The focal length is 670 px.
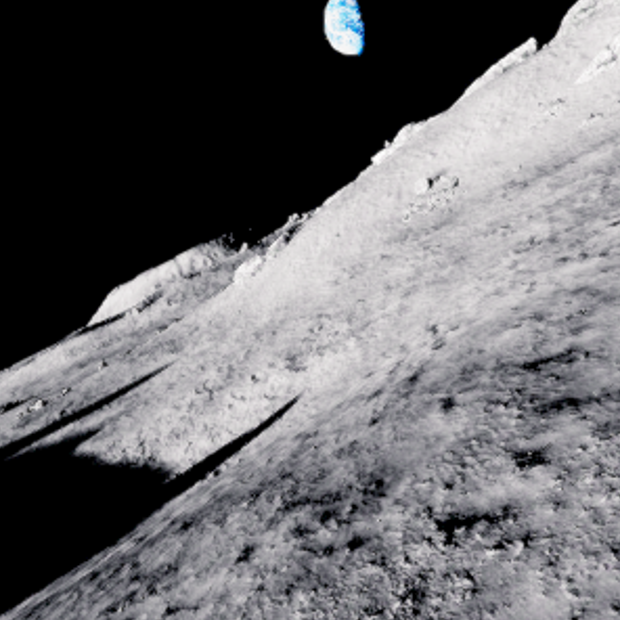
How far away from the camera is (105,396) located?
84284 millimetres

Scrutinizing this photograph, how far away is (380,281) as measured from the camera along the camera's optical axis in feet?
167

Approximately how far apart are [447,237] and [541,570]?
46329 millimetres

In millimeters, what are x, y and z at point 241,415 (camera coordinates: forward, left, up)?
(43074, 3989, -6767)

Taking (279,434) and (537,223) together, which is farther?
(537,223)

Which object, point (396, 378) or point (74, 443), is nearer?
point (396, 378)

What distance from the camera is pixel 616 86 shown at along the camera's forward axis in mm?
55479

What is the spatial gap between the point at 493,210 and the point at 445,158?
85.6 feet

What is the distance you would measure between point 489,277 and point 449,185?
127 feet

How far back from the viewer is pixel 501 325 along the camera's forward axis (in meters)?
14.2

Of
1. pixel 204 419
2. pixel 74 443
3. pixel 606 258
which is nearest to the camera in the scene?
pixel 606 258

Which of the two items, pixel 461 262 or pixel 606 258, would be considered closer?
pixel 606 258

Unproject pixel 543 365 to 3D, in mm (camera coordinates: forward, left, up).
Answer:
(9107, -3346, -793)

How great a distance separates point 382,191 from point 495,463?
72720mm

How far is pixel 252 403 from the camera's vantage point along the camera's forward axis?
44201mm

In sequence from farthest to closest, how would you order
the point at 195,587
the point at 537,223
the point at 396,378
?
1. the point at 537,223
2. the point at 396,378
3. the point at 195,587

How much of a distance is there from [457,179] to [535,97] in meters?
11.8

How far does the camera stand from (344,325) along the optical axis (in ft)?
151

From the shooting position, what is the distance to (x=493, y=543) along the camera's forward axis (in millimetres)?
5207

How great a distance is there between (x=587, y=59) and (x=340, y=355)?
4424cm

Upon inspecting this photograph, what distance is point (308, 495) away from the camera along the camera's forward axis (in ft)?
31.5

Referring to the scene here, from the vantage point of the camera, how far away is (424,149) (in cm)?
7837

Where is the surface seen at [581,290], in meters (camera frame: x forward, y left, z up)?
(12.70, -5.42, 0.40)
